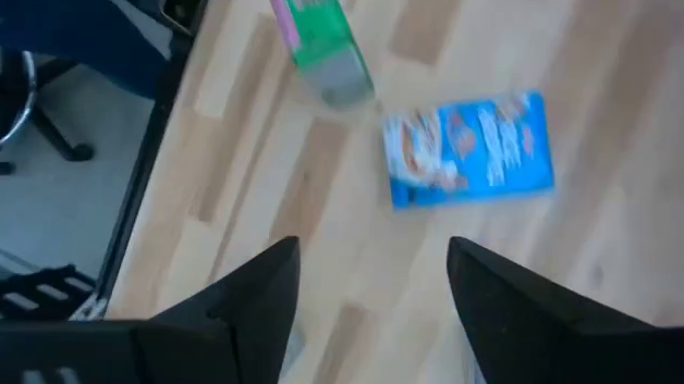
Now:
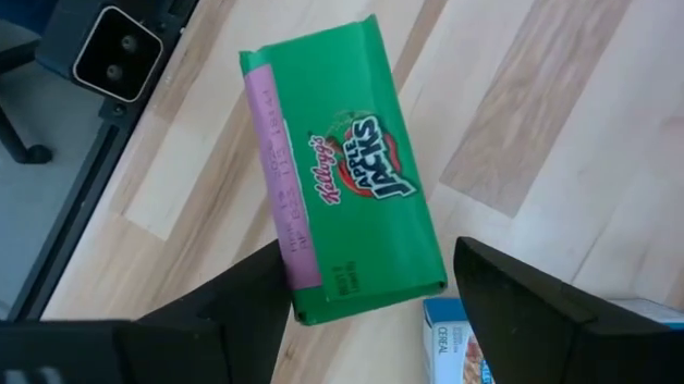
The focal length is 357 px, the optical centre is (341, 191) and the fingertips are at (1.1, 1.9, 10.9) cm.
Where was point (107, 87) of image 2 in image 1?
[176, 19]
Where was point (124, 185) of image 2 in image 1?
[190, 86]
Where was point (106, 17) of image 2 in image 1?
out of view
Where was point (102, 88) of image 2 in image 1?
[174, 20]
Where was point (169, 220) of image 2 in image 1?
[222, 100]
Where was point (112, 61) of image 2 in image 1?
[176, 2]
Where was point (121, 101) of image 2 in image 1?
[183, 31]
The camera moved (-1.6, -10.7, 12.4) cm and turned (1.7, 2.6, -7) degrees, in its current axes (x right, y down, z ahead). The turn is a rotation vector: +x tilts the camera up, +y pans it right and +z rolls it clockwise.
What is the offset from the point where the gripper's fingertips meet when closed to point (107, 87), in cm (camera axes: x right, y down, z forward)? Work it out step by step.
Same point in image 1: (176, 19)
Lens distortion: small
With the camera's turn undone = (176, 19) rotated by (-1.7, -2.6, 7) degrees = (180, 9)
Parallax in y = 9 − 87 = -78 px
Pixels from centre = 9 − 191 = -182 px
Depth = (focal length × move down − pixels from centre × move ahead) ÷ parallax = (357 × (-10.7) − (-182) × 12.4) ÷ (-78) = (-3819.9 − (-2256.8)) ÷ (-78) = -1563.1 ÷ (-78) = 20.0 cm
Right of the camera ≈ -13.3 cm
Down from the camera ≈ -5.9 cm
From the fingertips = (right, down, depth) − fingertips = (-13.3, -5.9, 20.0) − (1.1, 1.9, 10.9) = (-14.4, -7.8, 9.1) cm
If I closed now, would that point be between the fingertips? no
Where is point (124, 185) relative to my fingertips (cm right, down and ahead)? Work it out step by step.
Same point in image 1: (190, 86)
Lens distortion: small
With the camera's turn undone = (190, 86) rotated by (-1.7, -2.6, 7) degrees = (186, 77)
Parallax in y = 77 − 185 = -108 px
Pixels from centre = 77 − 191 = -114 px
Depth = (focal length × move down − pixels from centre × move ahead) ÷ parallax = (357 × (-10.7) − (-114) × 12.4) ÷ (-108) = (-3819.9 − (-1413.6)) ÷ (-108) = -2406.3 ÷ (-108) = 22.3 cm
Right of the camera = (x − centre x) × depth ÷ focal length = (124 − 341) × 22.3 ÷ 357 = -13.6 cm
Down from the camera = (y − centre y) × depth ÷ focal length = (185 − 191) × 22.3 ÷ 357 = -0.4 cm
From the fingertips = (right, down, depth) − fingertips = (-13.6, -0.4, 22.3) − (1.1, 1.9, 10.9) = (-14.7, -2.3, 11.4) cm
If I closed now, would that point be between the fingertips? no
